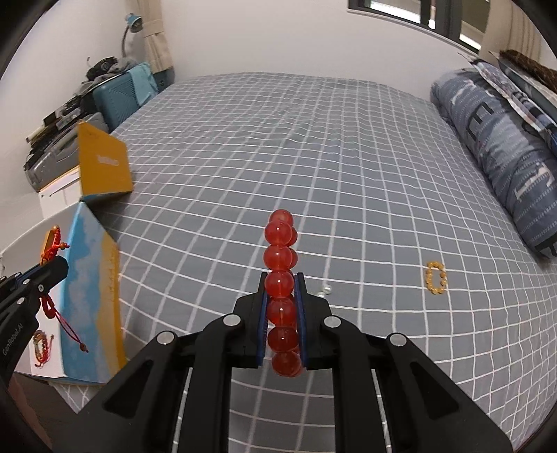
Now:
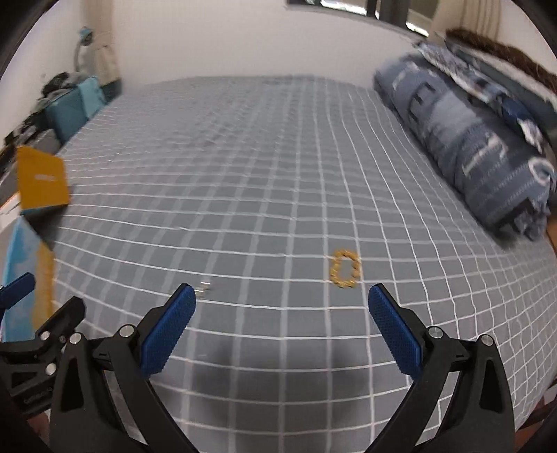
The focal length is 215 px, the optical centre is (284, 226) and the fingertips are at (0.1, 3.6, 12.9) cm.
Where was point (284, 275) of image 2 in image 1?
[392, 281]
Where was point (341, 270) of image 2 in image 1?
[433, 278]
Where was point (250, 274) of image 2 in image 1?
[363, 280]
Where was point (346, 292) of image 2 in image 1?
[437, 298]
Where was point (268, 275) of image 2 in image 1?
[379, 281]
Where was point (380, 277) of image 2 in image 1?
[459, 287]
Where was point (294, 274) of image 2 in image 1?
[398, 281]
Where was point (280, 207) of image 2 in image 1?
[377, 216]
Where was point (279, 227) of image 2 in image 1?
[381, 236]
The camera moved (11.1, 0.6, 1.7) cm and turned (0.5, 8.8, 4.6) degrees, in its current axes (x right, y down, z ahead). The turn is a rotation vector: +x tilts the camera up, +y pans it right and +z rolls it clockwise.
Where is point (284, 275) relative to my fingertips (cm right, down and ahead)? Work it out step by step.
Match in image 1: (392, 281)
Lens distortion: too large to triangulate
Estimated depth ≈ 26.6 cm
Right of the camera = (x − centre x) × depth / focal length = (284 − 284) × 26.6 / 215 = 0.0 cm
Down from the camera = (y − centre y) × depth / focal length = (275 − 226) × 26.6 / 215 = 6.1 cm
Offset = (right, down, depth) − fingertips = (0.0, 6.1, 26.6) − (0.1, 3.6, 12.9) = (-0.1, 2.5, 13.7) cm
Between the fingers? no
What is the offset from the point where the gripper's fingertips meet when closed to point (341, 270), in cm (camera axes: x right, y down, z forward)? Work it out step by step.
Match in image 1: (433, 278)
Lens distortion: too large to triangulate
Estimated depth ≈ 27.4 cm
Right of the camera ≈ 7.5 cm
Down from the camera ≈ 5.7 cm
Offset = (right, down, depth) − fingertips = (7.5, 5.7, 27.4) − (0.1, 3.6, 12.9) = (7.4, 2.1, 14.5) cm
Between the fingers? no
